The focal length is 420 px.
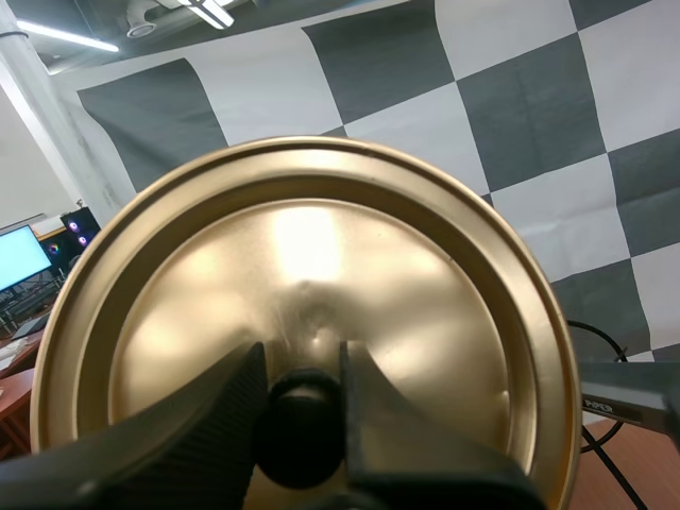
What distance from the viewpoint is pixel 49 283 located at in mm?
3458

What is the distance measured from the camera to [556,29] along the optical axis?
0.514 m

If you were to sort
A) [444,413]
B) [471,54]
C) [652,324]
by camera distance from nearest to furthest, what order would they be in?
[444,413]
[471,54]
[652,324]

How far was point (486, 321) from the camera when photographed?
15.0cm

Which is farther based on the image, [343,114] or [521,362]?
[343,114]

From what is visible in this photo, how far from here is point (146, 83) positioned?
0.553 m

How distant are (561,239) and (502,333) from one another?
1.667ft

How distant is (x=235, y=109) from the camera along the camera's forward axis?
56.4 cm

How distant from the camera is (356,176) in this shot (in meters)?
0.147

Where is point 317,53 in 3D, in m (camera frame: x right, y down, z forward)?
(-0.040, -0.262, 0.537)

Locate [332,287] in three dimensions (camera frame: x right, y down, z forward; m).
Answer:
(-0.006, 0.012, 0.149)

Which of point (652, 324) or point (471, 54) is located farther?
point (652, 324)

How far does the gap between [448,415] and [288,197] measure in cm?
9.7

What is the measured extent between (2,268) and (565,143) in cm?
393.9

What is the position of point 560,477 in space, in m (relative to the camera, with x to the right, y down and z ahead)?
(0.070, 0.073, 0.133)

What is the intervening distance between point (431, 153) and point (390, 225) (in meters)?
0.450

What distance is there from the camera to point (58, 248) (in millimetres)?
3662

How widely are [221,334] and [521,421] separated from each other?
109 mm

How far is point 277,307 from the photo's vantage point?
14.8 centimetres

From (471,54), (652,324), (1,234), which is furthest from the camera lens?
(1,234)

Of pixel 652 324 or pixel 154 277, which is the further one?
pixel 652 324

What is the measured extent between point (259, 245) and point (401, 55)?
0.474 m

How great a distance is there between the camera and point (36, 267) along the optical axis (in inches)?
133.14
